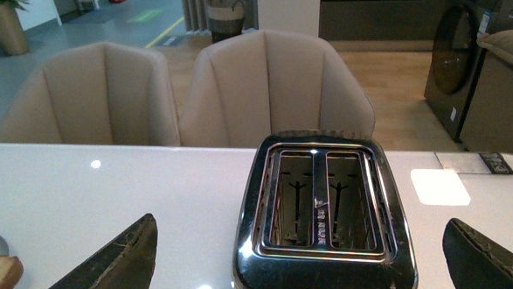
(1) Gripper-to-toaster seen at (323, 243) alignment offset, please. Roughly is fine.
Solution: Right 4cm, down 15cm
